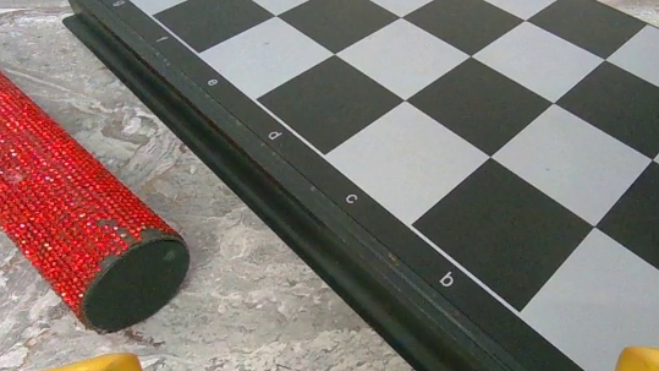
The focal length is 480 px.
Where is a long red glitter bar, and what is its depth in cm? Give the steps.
Pixel: (69, 207)
Edge pixels: (16, 245), (95, 158)
Span in the image = √((95 − 16)² + (245 − 158)²) = 118 px
Actual span ≈ 3.7 cm
Distance = focal length × actual span ÷ span in the image = 480 × 3.7 ÷ 118 = 15.1 cm
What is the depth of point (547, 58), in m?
0.197
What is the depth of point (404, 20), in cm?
21.2
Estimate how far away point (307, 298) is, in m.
0.172
